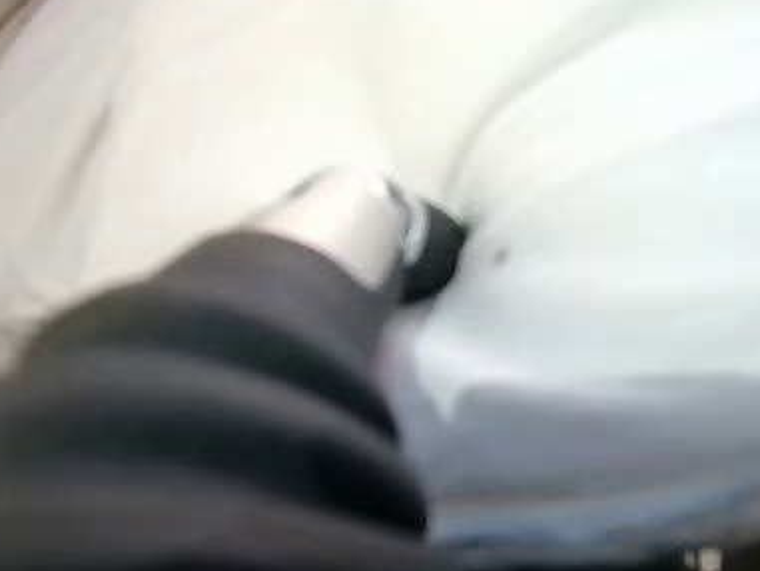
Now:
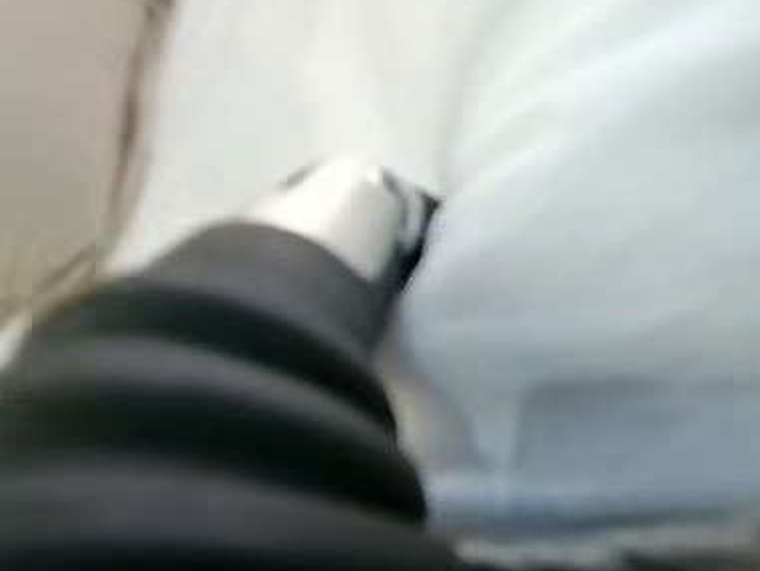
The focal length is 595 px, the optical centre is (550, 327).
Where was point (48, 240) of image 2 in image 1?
out of view
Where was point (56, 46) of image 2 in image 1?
out of view
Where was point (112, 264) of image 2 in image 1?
out of view
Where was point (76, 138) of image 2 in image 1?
out of view
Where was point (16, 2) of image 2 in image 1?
out of view
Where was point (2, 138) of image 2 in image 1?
out of view
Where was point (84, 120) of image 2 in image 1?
out of view
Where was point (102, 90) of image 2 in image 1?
out of view
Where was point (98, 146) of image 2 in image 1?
out of view
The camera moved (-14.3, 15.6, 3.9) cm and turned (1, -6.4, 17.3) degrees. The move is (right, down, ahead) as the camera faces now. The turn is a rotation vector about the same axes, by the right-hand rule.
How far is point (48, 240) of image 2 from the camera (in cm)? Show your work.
In image 1: out of view, so can't triangulate
Depth by eye ≈ 56.3 cm
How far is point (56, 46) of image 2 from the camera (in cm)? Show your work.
In image 1: out of view, so can't triangulate
Depth by eye ≈ 64.0 cm
